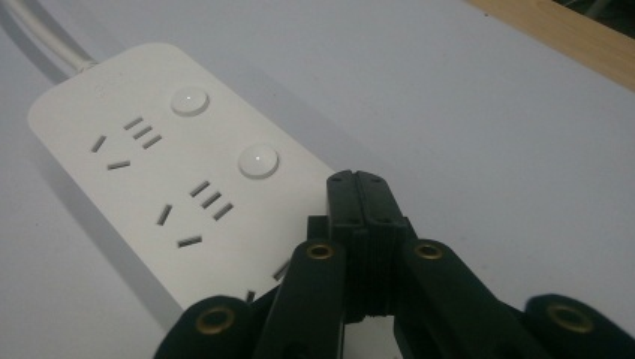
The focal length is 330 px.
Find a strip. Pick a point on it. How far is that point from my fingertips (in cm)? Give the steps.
Where the fingertips would meet: pixel (342, 204), depth ~ 11.2 cm
Strip: pixel (150, 172), depth ~ 11.3 cm
Forward = object depth - fingertip depth = 11.3 - 11.2 = 0.1 cm
Right of the fingertips ~ -6.7 cm
Down from the fingertips ~ -1.1 cm
Distance = sqrt(forward**2 + right**2 + down**2) = sqrt(0.1**2 + (-6.7)**2 + (-1.1)**2) = 6.8 cm
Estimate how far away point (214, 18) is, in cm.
20.8
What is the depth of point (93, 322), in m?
0.118
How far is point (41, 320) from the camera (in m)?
0.117
